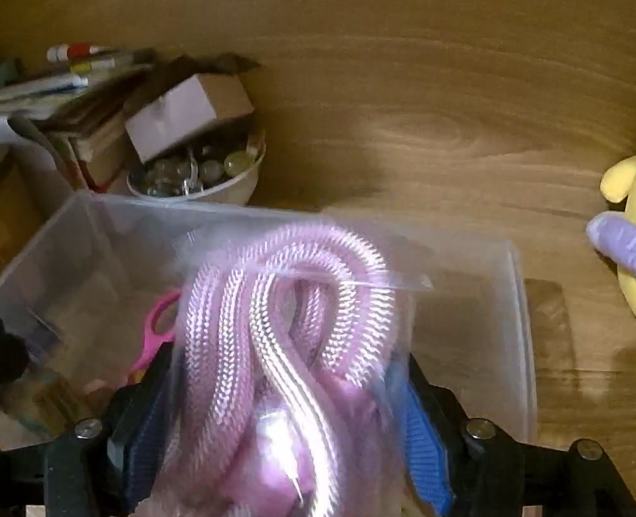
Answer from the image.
Say the depth of the point at column 393, row 235. I need it in centimetres.
18.4 centimetres

If you stretched a string from the point at column 467, row 346 straight to the point at column 218, row 308, how long would it be (centimetres)?
15.4 centimetres

What depth does the camera see the point at column 239, row 210 at (centimetres)?
19.8 centimetres

If you measured straight from the point at column 127, row 18 to the point at column 239, row 210 with a ruler, what would you get (centimetres)?
22.5 centimetres

distance camera the point at column 250, row 101
I need it in centimetres.
30.1 centimetres

What's the z-distance of the point at column 79, row 26 from the camera (centimetres)?
26.7 centimetres

depth from camera for the point at column 127, row 18
I need it in centimetres.
26.0 centimetres

